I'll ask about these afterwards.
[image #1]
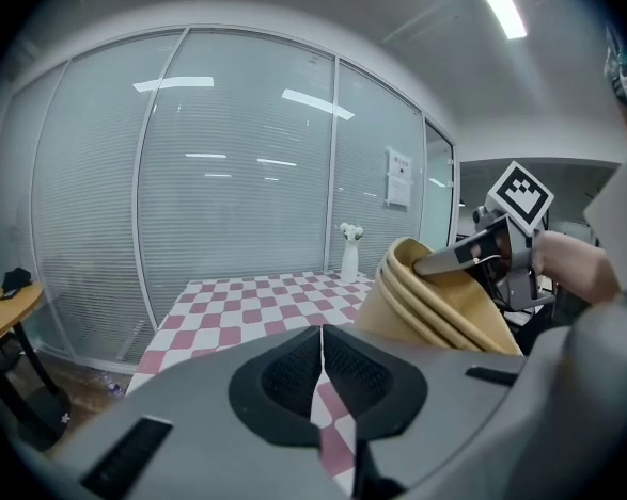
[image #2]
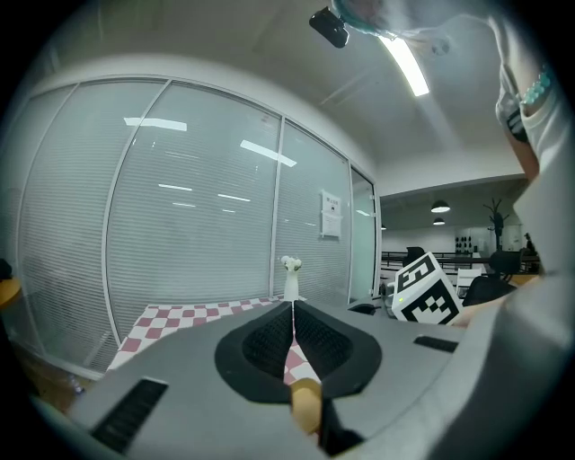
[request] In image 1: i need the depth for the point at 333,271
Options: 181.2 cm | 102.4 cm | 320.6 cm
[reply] 102.4 cm
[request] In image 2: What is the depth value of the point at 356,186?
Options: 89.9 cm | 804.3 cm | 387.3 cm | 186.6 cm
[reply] 186.6 cm
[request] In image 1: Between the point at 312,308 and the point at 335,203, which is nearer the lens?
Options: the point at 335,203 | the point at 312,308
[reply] the point at 312,308
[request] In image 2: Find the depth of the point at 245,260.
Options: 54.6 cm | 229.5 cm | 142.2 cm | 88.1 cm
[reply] 88.1 cm
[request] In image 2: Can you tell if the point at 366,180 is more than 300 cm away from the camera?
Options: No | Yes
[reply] No
